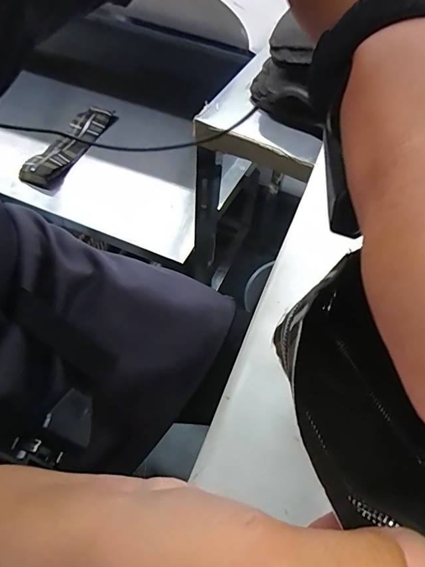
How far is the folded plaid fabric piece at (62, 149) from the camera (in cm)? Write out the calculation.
Edge pixels: (29, 185), (105, 110)
True size ≈ 23.8 cm
Apparent size = √((105 - 29)² + (185 - 110)²) = 107 px
Focal length ≈ 390 px
Distance = focal length × true size / apparent size = 390 × 23.8 / 107 = 86.7 cm
